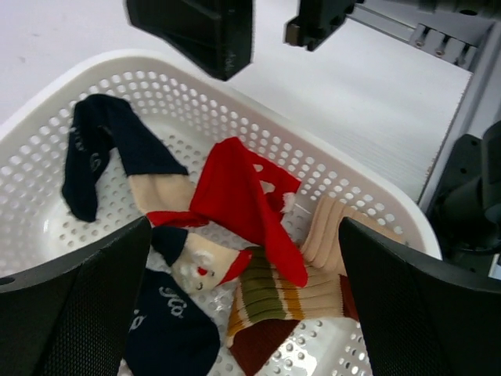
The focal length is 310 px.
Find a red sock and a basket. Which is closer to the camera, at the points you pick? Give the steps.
Red sock: pixel (230, 197), depth: about 27.7 cm
Basket: pixel (192, 113), depth: about 31.7 cm
Compare the depths: 27.7 < 31.7
Answer: red sock
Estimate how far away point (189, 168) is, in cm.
32.8
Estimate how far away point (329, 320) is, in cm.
27.9
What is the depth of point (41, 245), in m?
0.29
